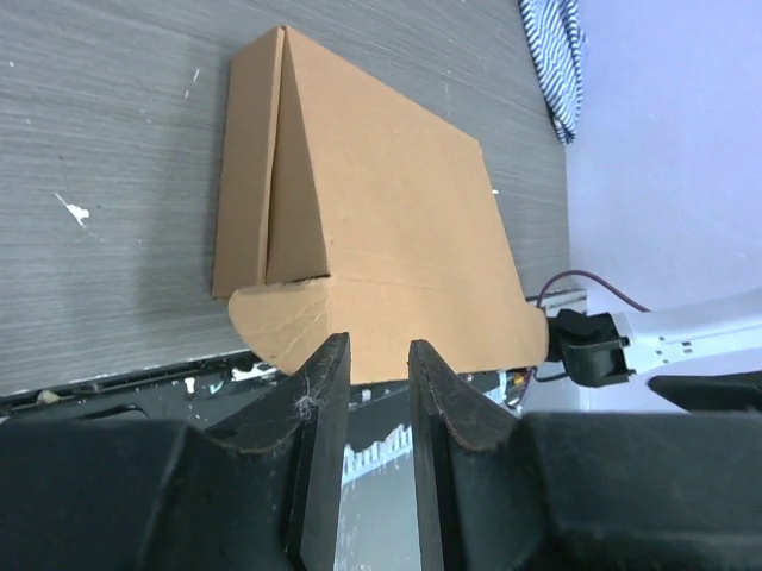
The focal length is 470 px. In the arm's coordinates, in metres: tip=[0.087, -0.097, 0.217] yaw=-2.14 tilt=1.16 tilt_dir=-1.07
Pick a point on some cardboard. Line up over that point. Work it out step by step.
Cardboard: at (361, 226)
Where the gripper would land: (127, 324)
Offset right in the picture ≈ 0.097 m
Offset up in the picture ≈ 0.062 m
Picture right, in the arm's axes = (cos(yaw), sin(yaw)) = (cos(-2.14), sin(-2.14)) = (-0.539, -0.842)
Picture up, in the arm's axes = (-sin(yaw), cos(yaw)) = (0.842, -0.539)
Move = offset right × picture right + offset up × picture up = 0.097 × (-0.539, -0.842) + 0.062 × (0.842, -0.539) = (0.000, -0.115) m
Goal = tip + move = (0.087, -0.097) + (0.000, -0.115) = (0.087, -0.212) m
Length of the move = √(0.000² + (-0.115)²) = 0.115 m
Lined up before the move (within 0.02 m)? 0.115 ≥ 0.02, so no
